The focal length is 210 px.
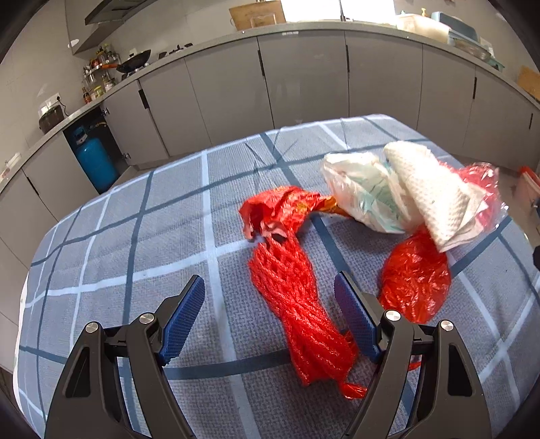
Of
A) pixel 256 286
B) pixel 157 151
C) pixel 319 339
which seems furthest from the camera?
pixel 157 151

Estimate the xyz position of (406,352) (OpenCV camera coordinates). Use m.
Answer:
(0.048, 0.045, 0.049)

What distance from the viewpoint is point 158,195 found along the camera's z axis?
0.28 m

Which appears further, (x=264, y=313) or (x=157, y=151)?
(x=157, y=151)

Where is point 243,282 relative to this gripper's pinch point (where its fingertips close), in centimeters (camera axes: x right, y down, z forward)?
(-2.0, 1.5, 3.3)

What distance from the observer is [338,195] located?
14.9 cm

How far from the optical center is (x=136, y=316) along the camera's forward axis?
0.15m

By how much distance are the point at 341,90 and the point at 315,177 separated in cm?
93.5

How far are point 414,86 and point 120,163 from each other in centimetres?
220.0

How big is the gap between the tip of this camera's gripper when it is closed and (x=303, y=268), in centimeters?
2.6

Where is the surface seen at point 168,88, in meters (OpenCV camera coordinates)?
(-0.603, -0.810, 0.980)

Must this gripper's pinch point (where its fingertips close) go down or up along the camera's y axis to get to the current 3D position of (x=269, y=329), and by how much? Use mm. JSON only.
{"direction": "down", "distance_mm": 42}

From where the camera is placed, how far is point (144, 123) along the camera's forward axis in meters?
1.17

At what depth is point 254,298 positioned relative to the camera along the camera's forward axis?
153 mm

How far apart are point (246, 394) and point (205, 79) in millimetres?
1270

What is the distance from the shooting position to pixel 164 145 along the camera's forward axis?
1.32m

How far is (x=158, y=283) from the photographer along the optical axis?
17.7 cm

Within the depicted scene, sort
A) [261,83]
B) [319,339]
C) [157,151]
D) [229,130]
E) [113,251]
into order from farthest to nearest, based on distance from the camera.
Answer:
[157,151] > [229,130] > [261,83] > [113,251] > [319,339]

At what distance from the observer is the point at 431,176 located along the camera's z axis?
0.11 m

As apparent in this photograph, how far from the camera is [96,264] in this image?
0.677 feet

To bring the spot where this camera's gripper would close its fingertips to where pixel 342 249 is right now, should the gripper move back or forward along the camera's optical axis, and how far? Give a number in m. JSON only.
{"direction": "forward", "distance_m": 0.041}

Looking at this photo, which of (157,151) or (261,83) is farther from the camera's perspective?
(157,151)

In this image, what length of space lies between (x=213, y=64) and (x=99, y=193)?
1308mm

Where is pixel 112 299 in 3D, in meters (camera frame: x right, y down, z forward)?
(-0.168, 0.085, 0.169)

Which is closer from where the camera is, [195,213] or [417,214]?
[417,214]

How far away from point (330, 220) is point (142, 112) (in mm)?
1493

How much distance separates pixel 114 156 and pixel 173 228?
176.8 cm
